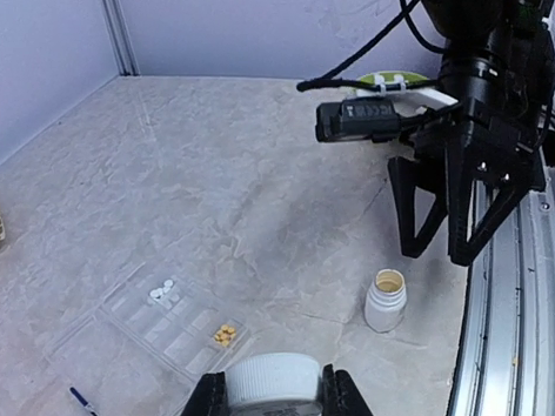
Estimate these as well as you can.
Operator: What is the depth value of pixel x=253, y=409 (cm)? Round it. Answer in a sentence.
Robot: From the lens, pixel x=253, y=409 is about 9 cm away.
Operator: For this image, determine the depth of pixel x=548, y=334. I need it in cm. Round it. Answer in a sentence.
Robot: Relative to the camera, pixel x=548, y=334 sits at a depth of 27 cm.
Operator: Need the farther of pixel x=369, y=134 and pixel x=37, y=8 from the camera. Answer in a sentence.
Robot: Of pixel x=369, y=134 and pixel x=37, y=8, the more remote from the camera is pixel x=37, y=8.
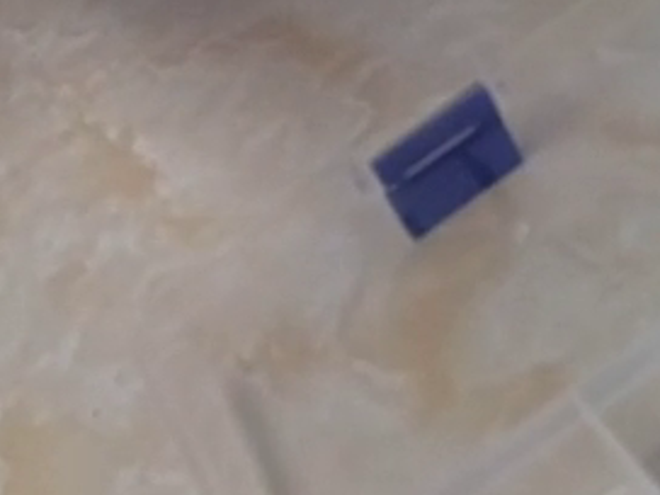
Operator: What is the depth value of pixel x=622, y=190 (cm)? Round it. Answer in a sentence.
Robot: From the lens, pixel x=622, y=190 is about 21 cm away.
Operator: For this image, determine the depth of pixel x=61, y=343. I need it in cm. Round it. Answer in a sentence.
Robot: Relative to the camera, pixel x=61, y=343 sits at a depth of 26 cm.
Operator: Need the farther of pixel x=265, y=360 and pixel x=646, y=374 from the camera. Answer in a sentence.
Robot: Of pixel x=265, y=360 and pixel x=646, y=374, the more remote from the camera is pixel x=265, y=360.
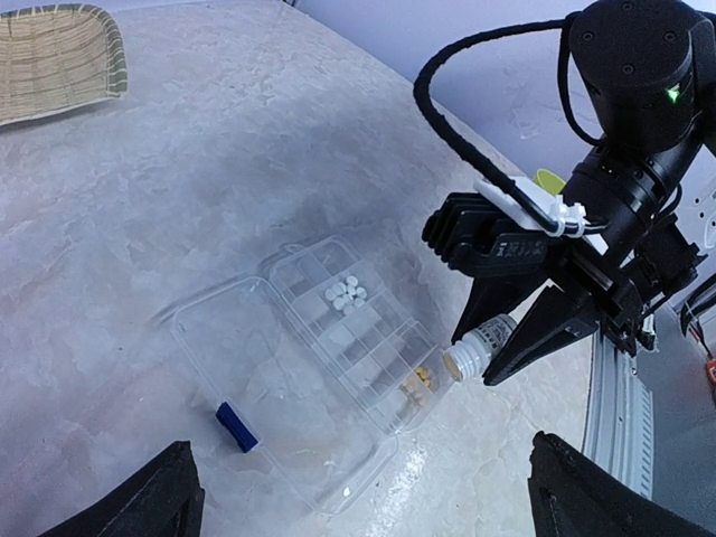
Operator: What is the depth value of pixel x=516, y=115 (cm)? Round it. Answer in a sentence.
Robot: From the lens, pixel x=516, y=115 is about 62 cm away.
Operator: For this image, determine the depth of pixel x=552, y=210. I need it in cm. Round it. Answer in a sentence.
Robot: Relative to the camera, pixel x=552, y=210 sits at a depth of 15 cm.
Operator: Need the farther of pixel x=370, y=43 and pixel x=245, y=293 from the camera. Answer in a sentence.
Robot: Of pixel x=370, y=43 and pixel x=245, y=293, the more remote from the camera is pixel x=370, y=43.
